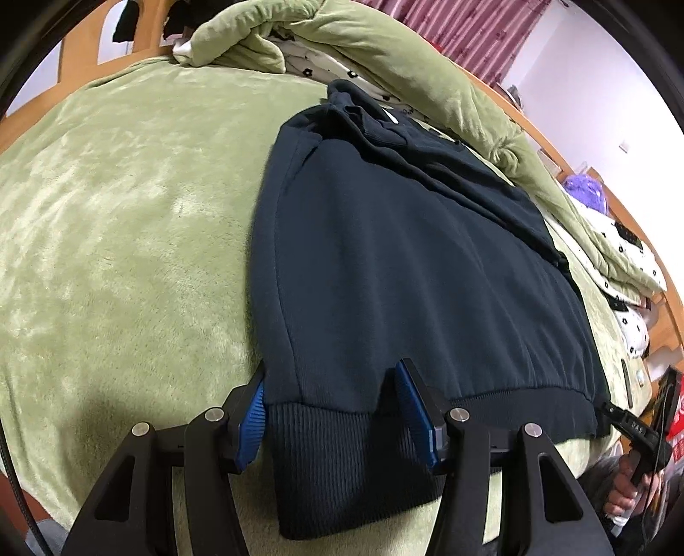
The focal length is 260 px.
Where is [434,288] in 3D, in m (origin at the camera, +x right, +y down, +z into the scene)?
(0.061, -0.006, 0.157)

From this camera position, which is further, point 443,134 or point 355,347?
point 443,134

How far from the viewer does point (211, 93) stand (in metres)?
0.266

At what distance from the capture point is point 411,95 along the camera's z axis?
0.474 metres

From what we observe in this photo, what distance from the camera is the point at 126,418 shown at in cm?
7.0

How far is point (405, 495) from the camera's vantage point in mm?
87

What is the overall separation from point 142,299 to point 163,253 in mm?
29

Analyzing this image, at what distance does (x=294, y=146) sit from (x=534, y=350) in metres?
0.263

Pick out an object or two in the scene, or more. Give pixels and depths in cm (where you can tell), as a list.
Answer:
- green plush blanket (107, 214)
- dark navy sweatshirt (406, 257): 16.3 cm
- rolled green quilt (385, 56)

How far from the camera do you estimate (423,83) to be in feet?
1.430

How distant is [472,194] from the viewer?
306 mm

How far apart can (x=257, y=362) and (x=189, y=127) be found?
25.0 centimetres

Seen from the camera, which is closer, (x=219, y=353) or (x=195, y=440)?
(x=195, y=440)

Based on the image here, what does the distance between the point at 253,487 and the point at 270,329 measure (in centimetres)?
6.7

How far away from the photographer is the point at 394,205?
8.22 inches

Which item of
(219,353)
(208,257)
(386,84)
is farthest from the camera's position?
(386,84)

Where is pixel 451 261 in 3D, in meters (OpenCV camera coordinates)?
(0.084, -0.027, 0.181)

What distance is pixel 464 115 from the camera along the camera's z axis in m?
0.496
